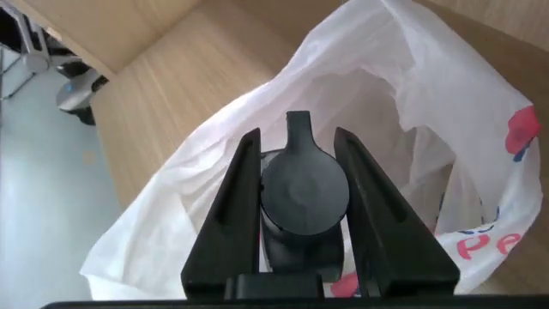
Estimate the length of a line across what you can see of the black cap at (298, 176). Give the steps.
Real size ≈ 2.8 cm
Opposite edges: (261, 198), (332, 157)
Size in the image = √((332 - 261)² + (198 - 157)²) = 82 px
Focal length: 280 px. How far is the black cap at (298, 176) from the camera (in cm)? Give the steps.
Distance from the camera = focal length × real size / size in the image = 280 × 2.8 / 82 = 9.6 cm
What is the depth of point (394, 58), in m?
0.183
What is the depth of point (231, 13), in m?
0.486
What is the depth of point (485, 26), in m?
0.289
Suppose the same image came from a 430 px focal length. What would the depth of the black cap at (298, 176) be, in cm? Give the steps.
Distance from the camera = focal length × real size / size in the image = 430 × 2.8 / 82 = 14.7 cm
